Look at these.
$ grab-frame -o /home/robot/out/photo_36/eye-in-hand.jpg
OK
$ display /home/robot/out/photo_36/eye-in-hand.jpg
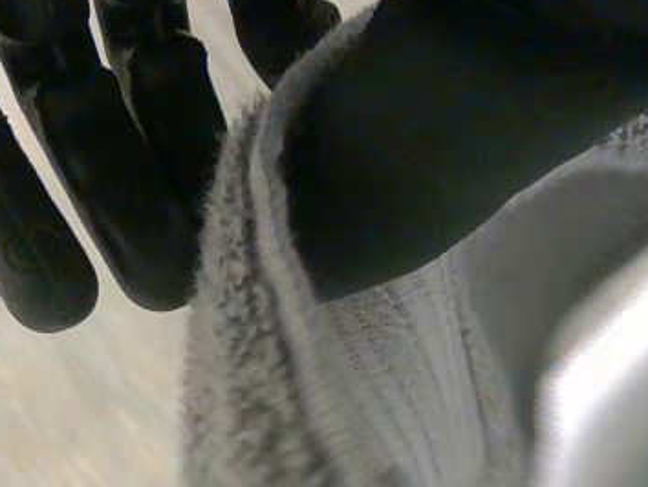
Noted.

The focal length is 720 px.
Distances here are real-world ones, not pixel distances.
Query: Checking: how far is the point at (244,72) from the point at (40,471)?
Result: 37.5 cm.
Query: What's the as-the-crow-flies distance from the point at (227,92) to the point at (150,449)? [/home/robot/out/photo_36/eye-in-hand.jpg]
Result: 30.9 cm.
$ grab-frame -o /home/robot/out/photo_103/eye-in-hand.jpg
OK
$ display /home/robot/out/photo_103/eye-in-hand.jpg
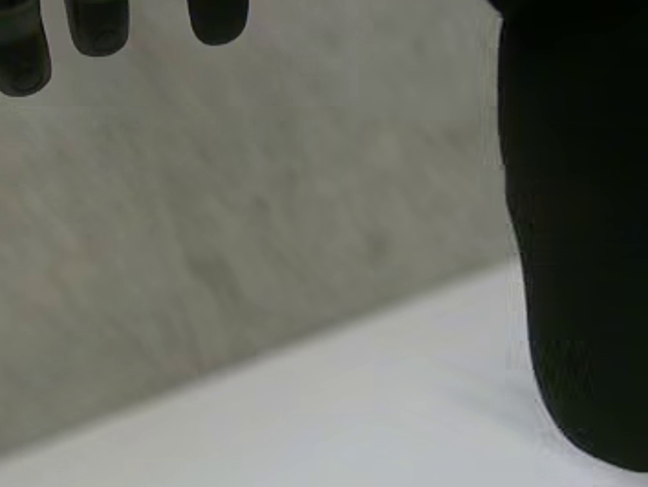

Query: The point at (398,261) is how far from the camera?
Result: 79.7 cm.
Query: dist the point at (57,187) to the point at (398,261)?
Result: 36.5 cm.
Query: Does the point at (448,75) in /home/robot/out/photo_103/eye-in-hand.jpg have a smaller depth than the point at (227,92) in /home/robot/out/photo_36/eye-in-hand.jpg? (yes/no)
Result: No.
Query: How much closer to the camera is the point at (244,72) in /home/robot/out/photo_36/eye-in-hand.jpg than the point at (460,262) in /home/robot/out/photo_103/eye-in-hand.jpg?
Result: 19.5 cm.
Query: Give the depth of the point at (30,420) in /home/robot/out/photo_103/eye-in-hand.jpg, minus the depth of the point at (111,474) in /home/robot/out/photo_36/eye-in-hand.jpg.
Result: 8.9 cm.
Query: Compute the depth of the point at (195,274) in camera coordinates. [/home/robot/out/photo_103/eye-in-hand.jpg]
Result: 69.9 cm.
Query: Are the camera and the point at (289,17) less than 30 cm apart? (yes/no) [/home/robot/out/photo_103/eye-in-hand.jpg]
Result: No.
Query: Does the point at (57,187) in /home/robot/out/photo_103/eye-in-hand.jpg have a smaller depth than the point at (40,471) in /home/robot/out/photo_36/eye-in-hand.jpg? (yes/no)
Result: No.
